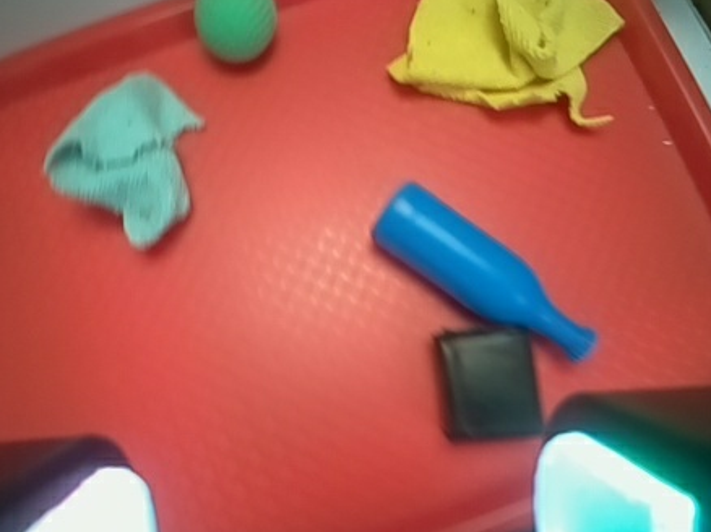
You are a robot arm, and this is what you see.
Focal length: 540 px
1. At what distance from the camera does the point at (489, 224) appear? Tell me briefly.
Somewhere near 26.7 cm.
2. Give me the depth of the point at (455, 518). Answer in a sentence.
The point at (455, 518) sits about 23.1 cm away.
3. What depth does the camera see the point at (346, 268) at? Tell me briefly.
Roughly 26.1 cm.
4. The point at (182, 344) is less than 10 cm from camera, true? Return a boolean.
false
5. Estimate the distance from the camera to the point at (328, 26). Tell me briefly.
About 29.0 cm from the camera.
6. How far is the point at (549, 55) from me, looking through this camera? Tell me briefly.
25.9 cm from the camera.
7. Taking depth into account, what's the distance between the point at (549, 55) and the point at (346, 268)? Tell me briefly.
14.2 cm or so.
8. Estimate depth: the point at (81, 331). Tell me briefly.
25.3 cm or so.
